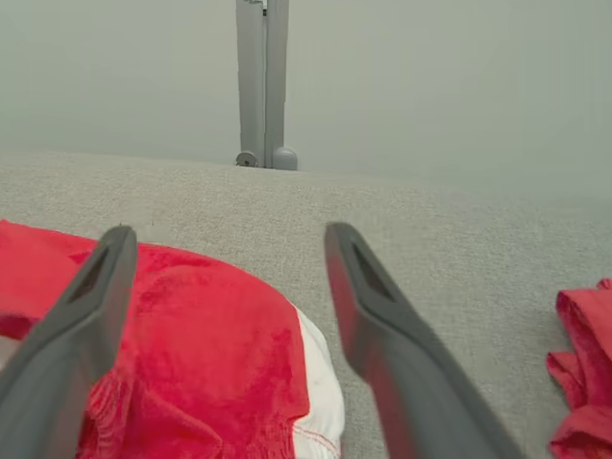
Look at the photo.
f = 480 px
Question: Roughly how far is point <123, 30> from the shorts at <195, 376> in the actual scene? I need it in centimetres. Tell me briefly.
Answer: Measured point to point, point <123, 30> and the shorts at <195, 376> are 61.8cm apart.

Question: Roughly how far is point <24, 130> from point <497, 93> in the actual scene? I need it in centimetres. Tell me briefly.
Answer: Measured point to point, point <24, 130> and point <497, 93> are 77.3cm apart.

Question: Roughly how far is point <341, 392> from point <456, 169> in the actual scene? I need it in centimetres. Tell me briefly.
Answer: Measured point to point, point <341, 392> and point <456, 169> are 59.0cm apart.

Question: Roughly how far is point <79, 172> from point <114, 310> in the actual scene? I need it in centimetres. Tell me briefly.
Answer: Measured point to point, point <79, 172> and point <114, 310> are 39.7cm apart.

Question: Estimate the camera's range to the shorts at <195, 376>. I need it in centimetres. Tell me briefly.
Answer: The depth of the shorts at <195, 376> is 23.1cm.

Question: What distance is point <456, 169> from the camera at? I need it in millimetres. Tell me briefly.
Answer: From the lens, point <456, 169> is about 758mm away.

